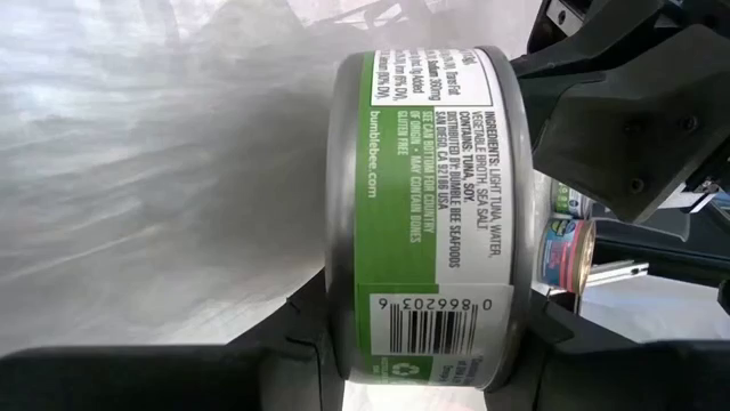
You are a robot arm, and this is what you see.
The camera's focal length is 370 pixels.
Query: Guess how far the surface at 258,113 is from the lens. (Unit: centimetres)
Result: 10.4 cm
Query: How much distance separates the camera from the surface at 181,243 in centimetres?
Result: 9.2 cm
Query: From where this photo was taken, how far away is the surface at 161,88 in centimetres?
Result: 8.3 cm
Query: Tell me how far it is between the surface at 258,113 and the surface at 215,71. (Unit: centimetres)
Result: 1.6 cm
